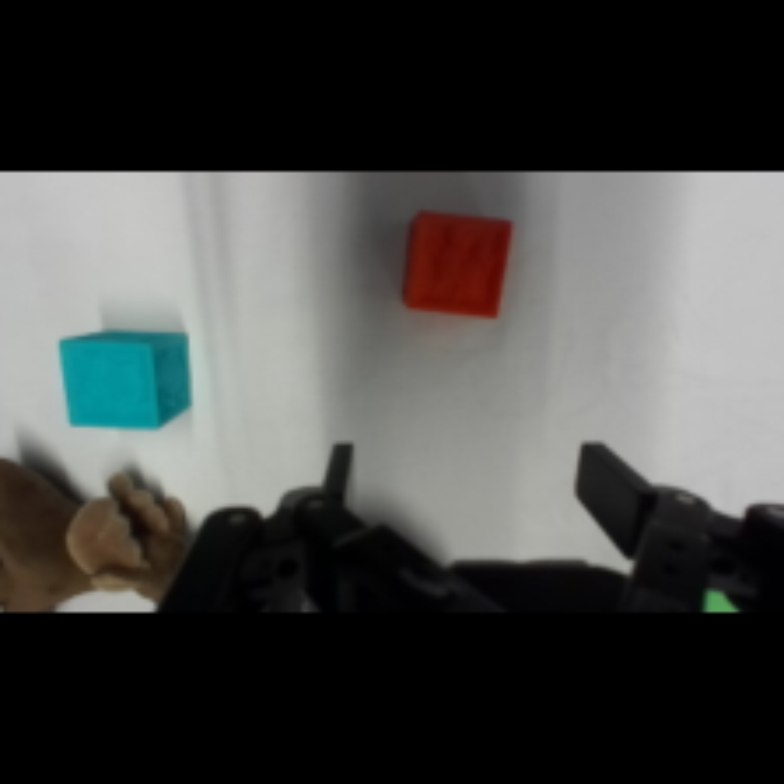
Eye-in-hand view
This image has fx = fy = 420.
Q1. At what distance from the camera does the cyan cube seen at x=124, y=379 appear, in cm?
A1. 26.4

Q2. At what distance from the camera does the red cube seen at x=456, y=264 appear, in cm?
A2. 24.9

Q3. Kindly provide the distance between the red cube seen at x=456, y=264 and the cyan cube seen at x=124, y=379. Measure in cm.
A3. 21.6

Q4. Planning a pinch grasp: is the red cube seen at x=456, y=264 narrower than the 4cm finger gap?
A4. No

